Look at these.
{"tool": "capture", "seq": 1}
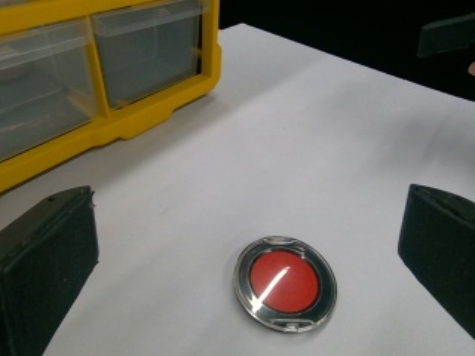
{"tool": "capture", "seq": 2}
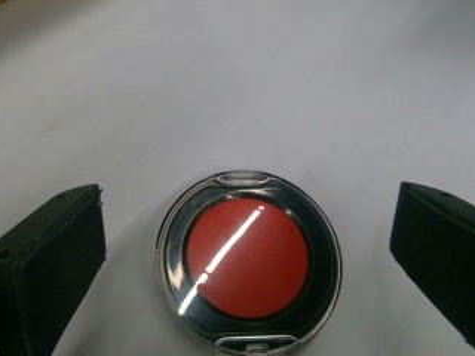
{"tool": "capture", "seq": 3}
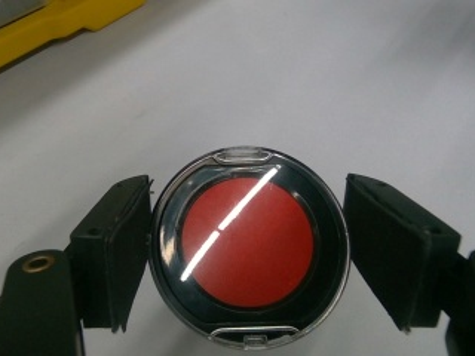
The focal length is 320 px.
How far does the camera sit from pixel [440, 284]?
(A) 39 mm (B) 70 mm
(B) 70 mm
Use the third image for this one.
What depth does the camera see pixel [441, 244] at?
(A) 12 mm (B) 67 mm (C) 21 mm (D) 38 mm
(B) 67 mm
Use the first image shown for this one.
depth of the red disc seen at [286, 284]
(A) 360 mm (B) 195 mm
(B) 195 mm
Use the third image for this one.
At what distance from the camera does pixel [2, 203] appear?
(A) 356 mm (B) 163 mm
(B) 163 mm
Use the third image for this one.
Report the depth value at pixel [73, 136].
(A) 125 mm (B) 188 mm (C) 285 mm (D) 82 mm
(B) 188 mm
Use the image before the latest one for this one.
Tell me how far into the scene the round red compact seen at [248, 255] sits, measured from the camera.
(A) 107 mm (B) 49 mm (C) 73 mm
(A) 107 mm
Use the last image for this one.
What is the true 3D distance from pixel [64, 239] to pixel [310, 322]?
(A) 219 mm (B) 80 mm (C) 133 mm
(C) 133 mm
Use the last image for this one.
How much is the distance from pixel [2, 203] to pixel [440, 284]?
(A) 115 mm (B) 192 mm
(B) 192 mm
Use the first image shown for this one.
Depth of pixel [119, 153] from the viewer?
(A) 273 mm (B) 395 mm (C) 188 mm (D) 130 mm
(A) 273 mm
